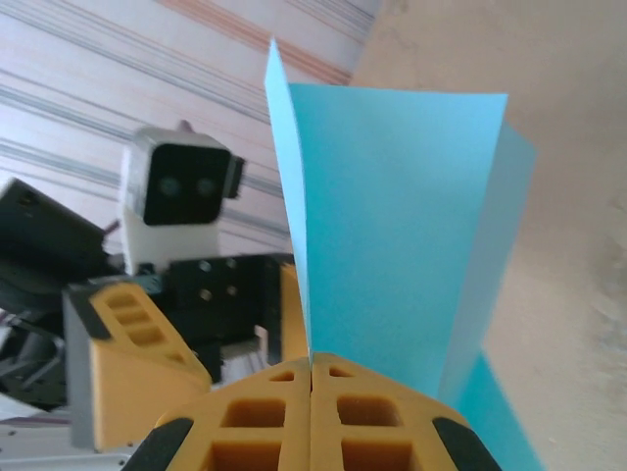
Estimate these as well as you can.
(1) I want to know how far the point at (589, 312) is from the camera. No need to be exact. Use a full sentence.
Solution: The estimated depth of the point at (589, 312) from the camera is 22cm.
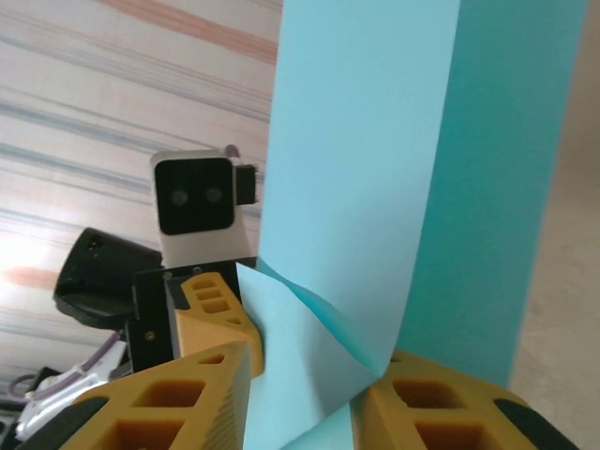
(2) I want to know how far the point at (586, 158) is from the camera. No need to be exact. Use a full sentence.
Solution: The estimated depth of the point at (586, 158) from the camera is 30cm.
